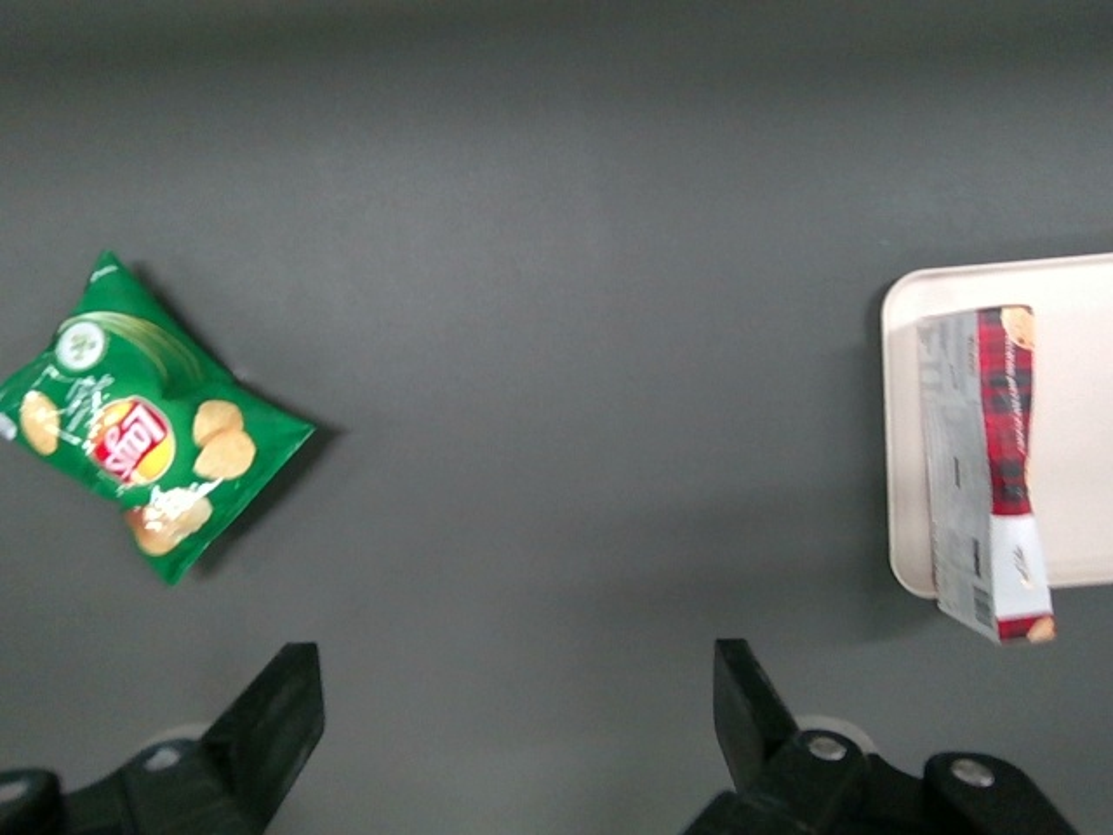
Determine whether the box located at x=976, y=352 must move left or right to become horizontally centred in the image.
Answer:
Left.
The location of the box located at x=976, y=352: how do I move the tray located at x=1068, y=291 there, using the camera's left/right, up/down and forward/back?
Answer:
Left by 117 mm, then down by 56 mm, then back by 71 mm.
